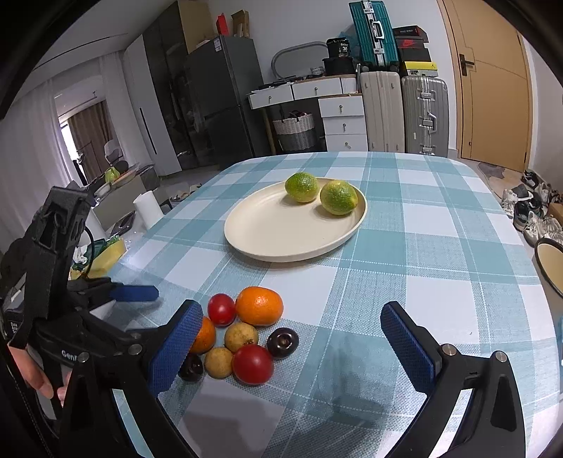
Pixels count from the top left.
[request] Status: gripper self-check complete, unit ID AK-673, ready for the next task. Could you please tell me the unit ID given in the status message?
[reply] The unit ID is AK-673.
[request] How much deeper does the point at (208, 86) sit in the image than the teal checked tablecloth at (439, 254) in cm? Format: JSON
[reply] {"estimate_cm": 141.4}
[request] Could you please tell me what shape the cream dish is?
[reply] The cream dish is round.
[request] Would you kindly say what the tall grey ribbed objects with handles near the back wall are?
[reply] Suitcases
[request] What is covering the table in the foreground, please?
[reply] A checked tablecloth
